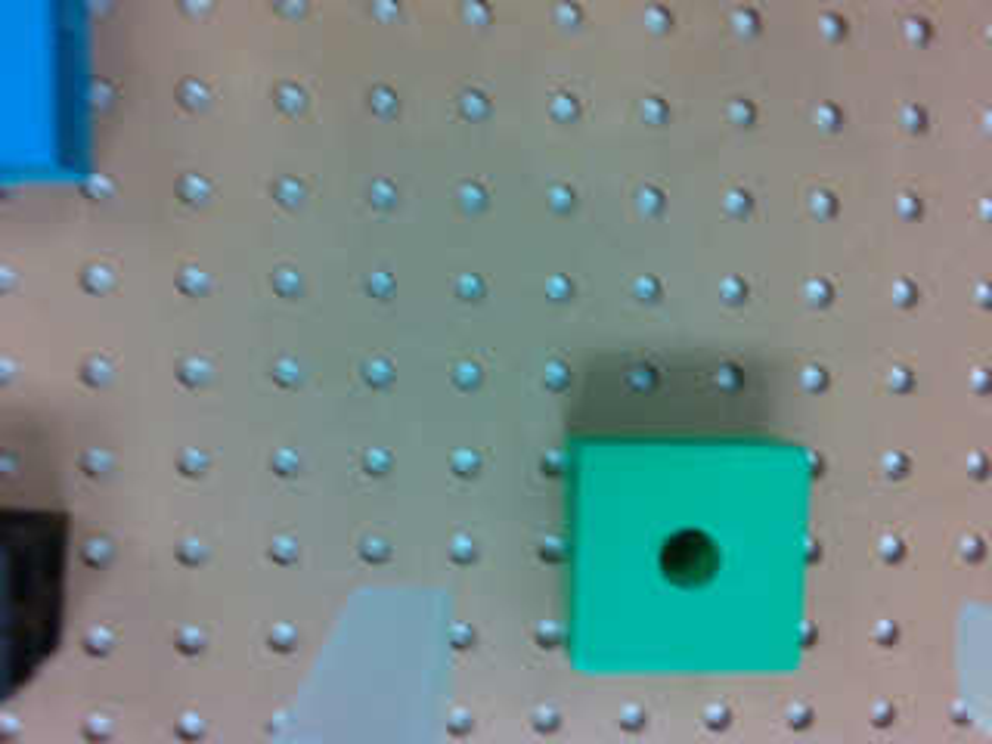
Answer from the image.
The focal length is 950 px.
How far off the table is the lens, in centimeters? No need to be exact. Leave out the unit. 27
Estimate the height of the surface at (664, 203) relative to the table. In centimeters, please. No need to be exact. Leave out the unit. 0
